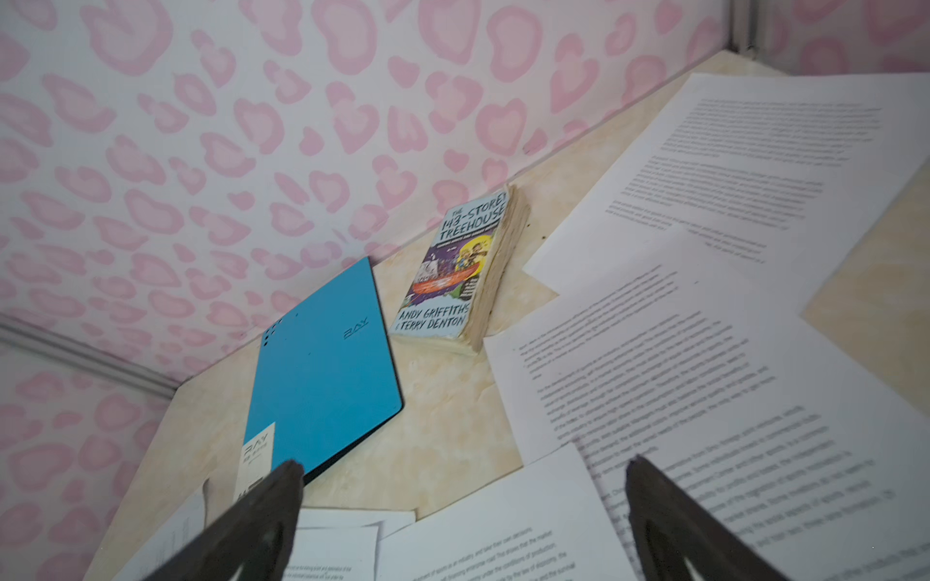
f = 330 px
The distance separating the sheet at pixel (776, 164) from the fingertips is 0.359 m.
The forward distance from the fingertips along the gripper's axis to the white label is 0.228 m.
The side offset from the fingertips to the white label works out to 0.259 m to the left.
